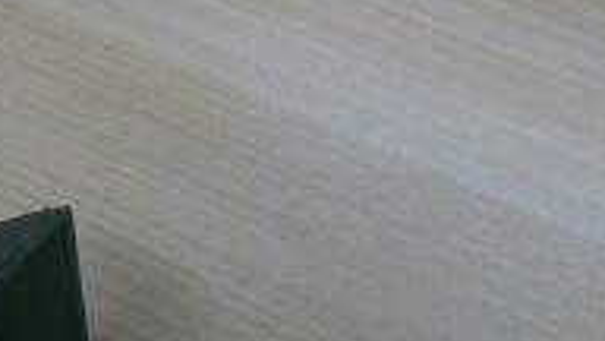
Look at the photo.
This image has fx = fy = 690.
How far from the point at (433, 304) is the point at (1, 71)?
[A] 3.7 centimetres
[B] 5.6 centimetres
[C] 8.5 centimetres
[C] 8.5 centimetres
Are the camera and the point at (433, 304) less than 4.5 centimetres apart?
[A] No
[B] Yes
[A] No
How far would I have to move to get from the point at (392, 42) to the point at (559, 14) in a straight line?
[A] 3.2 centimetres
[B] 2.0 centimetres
[A] 3.2 centimetres
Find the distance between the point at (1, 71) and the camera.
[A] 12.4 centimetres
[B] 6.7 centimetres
[A] 12.4 centimetres
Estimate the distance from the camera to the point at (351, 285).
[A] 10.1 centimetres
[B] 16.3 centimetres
[A] 10.1 centimetres
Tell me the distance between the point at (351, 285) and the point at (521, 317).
2.5 centimetres.
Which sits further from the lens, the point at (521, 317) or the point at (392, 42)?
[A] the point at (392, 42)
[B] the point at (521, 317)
[A] the point at (392, 42)
